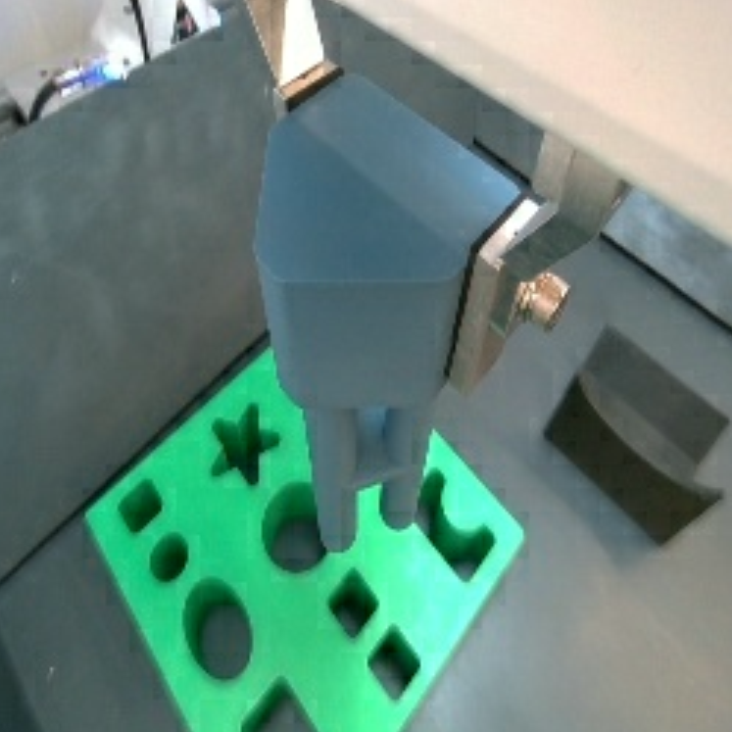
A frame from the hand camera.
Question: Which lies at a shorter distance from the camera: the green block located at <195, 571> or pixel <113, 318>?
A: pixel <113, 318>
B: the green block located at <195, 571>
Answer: B

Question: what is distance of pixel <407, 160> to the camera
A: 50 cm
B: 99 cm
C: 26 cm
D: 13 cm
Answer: D

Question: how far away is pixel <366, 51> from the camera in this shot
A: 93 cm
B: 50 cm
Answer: B

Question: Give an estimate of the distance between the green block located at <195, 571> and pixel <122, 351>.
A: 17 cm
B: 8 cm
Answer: A

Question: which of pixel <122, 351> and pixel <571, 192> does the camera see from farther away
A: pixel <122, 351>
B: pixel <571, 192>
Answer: A

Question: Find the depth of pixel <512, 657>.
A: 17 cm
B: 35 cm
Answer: B

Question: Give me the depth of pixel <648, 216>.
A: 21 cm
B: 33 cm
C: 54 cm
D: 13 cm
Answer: C

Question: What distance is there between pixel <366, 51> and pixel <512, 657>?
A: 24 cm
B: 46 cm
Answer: B

